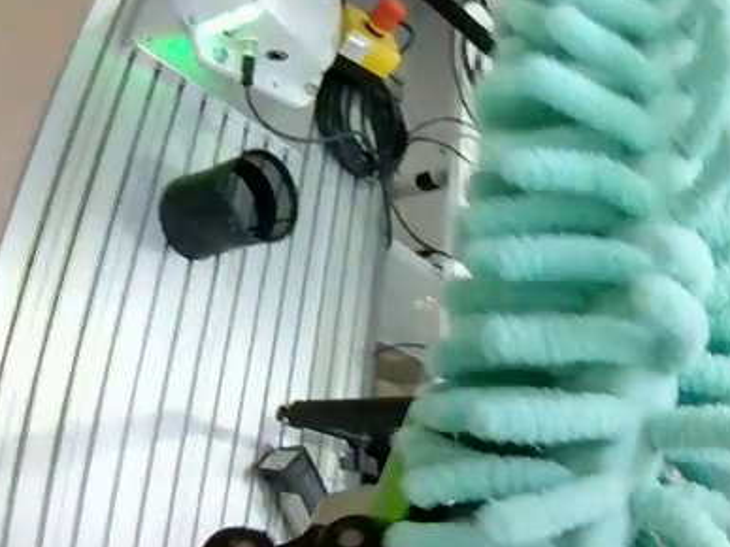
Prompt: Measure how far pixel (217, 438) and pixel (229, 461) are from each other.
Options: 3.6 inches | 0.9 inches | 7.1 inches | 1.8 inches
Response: 0.9 inches

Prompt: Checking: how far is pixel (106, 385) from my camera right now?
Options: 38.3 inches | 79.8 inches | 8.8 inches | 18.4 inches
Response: 18.4 inches

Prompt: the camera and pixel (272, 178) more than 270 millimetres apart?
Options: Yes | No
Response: Yes

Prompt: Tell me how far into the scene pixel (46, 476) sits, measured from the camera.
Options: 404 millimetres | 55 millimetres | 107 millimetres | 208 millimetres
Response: 404 millimetres

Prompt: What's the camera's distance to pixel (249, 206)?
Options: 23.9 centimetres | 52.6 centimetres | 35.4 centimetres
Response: 52.6 centimetres

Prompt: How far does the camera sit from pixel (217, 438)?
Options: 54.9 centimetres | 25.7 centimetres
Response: 54.9 centimetres

